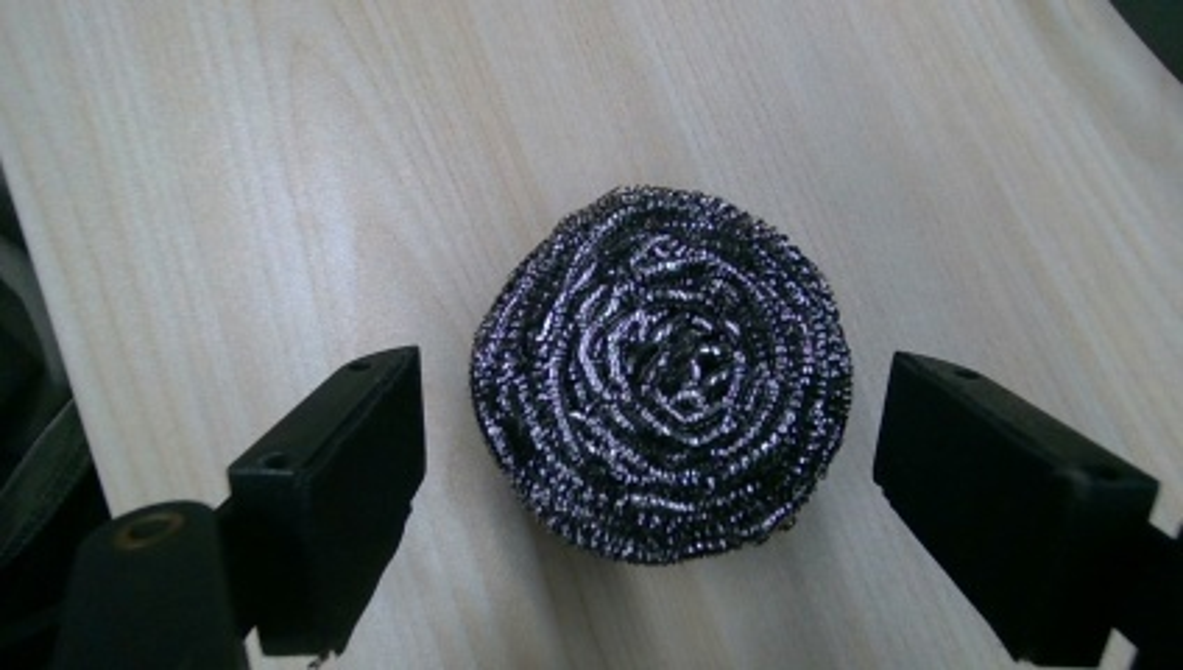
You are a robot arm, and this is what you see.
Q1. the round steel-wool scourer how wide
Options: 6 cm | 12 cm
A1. 6 cm

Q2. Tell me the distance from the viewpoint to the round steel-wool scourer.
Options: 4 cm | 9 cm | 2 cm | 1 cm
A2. 9 cm

